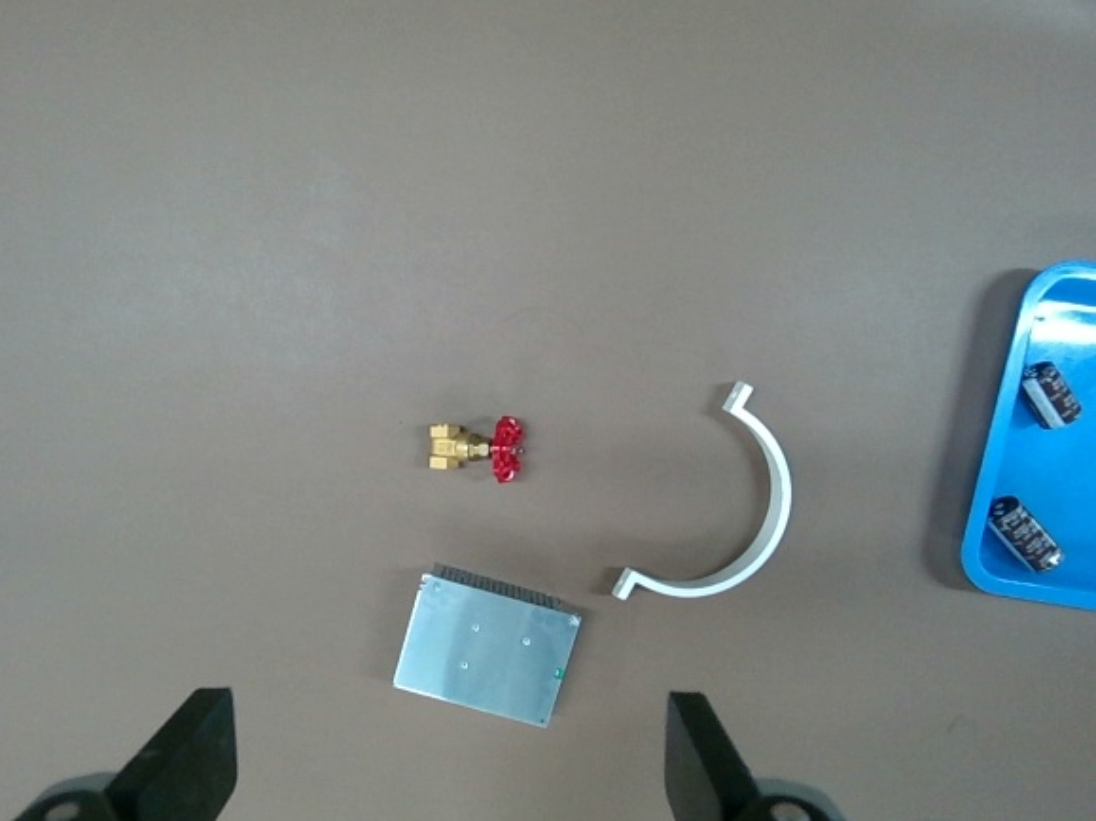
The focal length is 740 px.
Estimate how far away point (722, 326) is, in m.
0.587
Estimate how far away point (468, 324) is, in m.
0.589
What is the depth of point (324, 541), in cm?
61.3
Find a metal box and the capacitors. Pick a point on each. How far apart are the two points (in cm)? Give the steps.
Metal box: pixel (489, 644), depth: about 58.3 cm
Capacitors: pixel (1025, 528), depth: about 57.5 cm
Offset across the image: about 43.3 cm
Depth offset = 58.3 - 57.5 = 0.8 cm
Straight-line distance = sqrt(offset across the image^2 + depth offset^2) = sqrt(43.3^2 + 0.8^2) = 43.3 cm
